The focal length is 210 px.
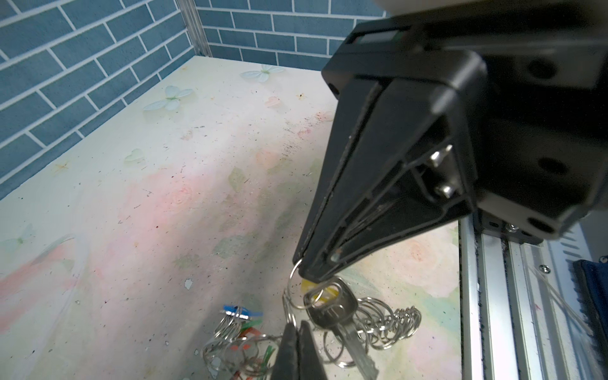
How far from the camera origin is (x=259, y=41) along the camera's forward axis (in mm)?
607

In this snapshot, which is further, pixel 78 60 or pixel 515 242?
pixel 78 60

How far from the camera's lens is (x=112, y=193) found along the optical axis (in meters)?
0.358

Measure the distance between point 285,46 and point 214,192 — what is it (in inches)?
18.76

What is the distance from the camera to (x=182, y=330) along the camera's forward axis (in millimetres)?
237

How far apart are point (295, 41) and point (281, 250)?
55.4cm

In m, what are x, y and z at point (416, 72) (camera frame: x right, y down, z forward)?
(0.035, -0.036, 0.061)

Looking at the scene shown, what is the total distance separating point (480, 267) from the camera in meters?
0.258

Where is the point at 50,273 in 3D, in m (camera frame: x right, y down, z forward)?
(-0.331, 0.080, 0.286)

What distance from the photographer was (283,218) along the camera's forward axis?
309 millimetres

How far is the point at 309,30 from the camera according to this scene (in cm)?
54.0

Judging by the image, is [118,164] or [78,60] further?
[78,60]

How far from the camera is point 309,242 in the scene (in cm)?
8.7

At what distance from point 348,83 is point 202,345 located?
26.2cm

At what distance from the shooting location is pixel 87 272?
0.929 feet

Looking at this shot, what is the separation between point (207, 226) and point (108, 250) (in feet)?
0.455

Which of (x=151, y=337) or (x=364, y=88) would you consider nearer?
(x=364, y=88)

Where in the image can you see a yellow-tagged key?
(332, 310)
